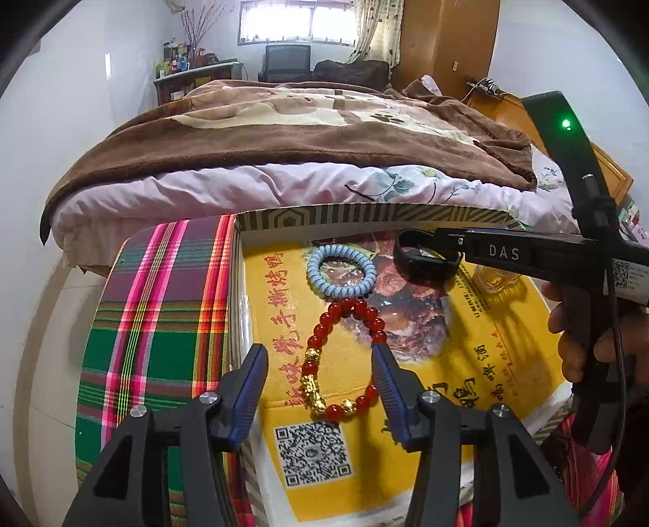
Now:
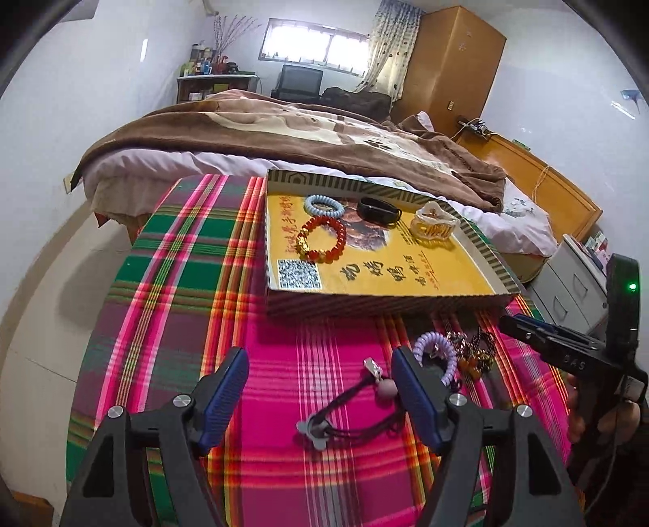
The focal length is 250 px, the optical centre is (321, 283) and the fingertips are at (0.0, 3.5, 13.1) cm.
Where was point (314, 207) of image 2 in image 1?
[325, 278]
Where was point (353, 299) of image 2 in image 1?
out of view
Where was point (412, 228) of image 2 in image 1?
[477, 278]
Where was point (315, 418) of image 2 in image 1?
out of view
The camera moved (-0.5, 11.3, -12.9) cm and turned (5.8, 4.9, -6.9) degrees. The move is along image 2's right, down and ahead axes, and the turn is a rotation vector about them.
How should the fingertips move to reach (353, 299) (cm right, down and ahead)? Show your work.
Match in image 1: out of view, so can't triangulate
Depth ~ 18.8 cm
Right of the camera = (x - centre x) * depth / focal length = (353 - 321) * 18.8 / 250 = 2.4 cm
Down from the camera = (y - centre y) * depth / focal length = (299 - 283) * 18.8 / 250 = 1.2 cm
Offset = (right, down, depth) - fingertips = (2.4, 1.2, 18.8) - (0.0, 3.5, 13.1) = (2.4, -2.3, 5.7) cm
Would closing now pinch that exact spot? no
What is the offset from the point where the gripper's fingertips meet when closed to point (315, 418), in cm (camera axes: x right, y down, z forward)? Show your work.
Match in image 1: out of view, so can't triangulate
Depth ~ 13.9 cm
Right of the camera ~ -0.4 cm
Down from the camera ~ 8.4 cm
Offset = (right, down, depth) - fingertips = (-0.4, 8.4, 13.9) - (0.0, 3.5, 13.1) = (-0.4, 4.9, 0.8) cm
Would closing now pinch that exact spot? no
